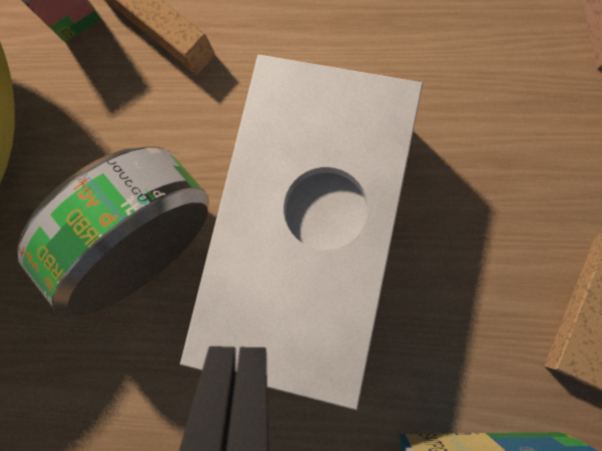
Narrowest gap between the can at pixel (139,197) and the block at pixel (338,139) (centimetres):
1.1
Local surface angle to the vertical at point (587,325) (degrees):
90
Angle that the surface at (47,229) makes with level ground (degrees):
16
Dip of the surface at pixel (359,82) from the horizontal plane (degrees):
0
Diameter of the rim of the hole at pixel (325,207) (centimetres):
3.6
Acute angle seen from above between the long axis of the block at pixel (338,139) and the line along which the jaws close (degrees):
78
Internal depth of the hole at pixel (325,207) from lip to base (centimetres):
1.0
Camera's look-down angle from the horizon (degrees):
81
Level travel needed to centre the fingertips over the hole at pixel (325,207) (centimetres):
5.9
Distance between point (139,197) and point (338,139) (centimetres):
8.7
